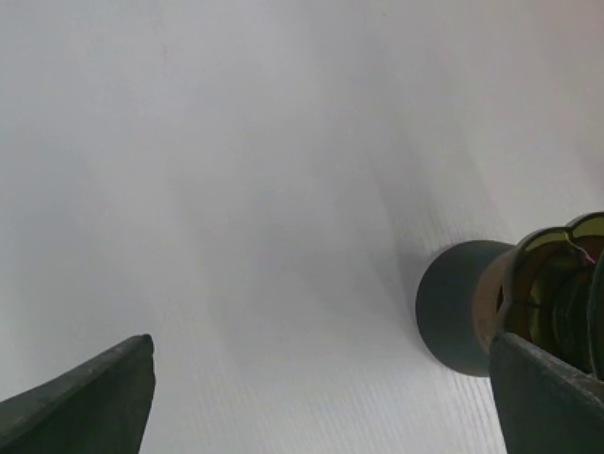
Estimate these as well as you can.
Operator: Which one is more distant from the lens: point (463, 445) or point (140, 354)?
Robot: point (463, 445)
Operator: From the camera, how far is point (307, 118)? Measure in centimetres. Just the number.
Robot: 38.3
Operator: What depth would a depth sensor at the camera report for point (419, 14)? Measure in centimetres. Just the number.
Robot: 40.1
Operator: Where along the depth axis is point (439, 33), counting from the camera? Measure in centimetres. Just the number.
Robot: 40.1
